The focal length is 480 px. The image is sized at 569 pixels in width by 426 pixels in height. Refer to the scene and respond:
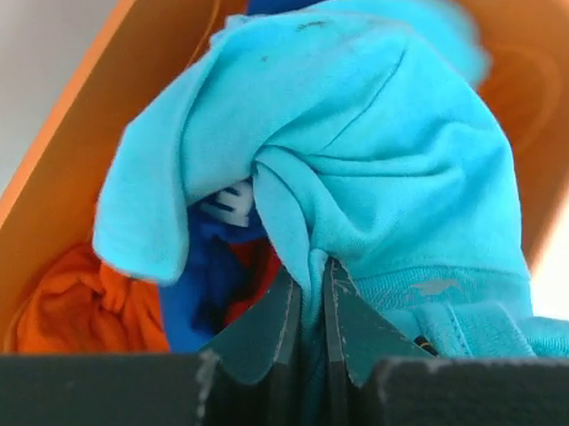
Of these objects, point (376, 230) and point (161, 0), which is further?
point (161, 0)

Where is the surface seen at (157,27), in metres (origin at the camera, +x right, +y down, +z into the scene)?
(-0.076, -0.110, 0.291)

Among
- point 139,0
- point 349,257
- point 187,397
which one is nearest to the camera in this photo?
point 187,397

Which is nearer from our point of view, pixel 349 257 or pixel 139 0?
pixel 349 257

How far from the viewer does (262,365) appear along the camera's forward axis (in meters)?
0.071

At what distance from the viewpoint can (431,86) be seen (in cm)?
16.5

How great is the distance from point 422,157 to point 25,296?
0.259 m

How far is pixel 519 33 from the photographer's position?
0.295m

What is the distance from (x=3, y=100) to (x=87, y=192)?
0.118 m

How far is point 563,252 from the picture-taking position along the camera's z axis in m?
0.426

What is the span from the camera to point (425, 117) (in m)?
0.165

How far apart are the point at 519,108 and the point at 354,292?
28.2 centimetres

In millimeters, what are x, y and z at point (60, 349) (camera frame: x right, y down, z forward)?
(-136, 83, 299)

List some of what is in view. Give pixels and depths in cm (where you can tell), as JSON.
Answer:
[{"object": "orange garment", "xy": [78, 309], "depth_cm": 32.2}, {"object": "royal-blue garment", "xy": [213, 267]}, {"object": "orange bin", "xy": [71, 144], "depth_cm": 27.9}, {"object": "shirt", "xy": [354, 144], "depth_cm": 16.0}]

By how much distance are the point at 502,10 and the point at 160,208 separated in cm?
24.7

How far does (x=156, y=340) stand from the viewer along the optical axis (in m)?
0.327

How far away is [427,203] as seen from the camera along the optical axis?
0.156 meters

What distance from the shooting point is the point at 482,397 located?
1.22 inches
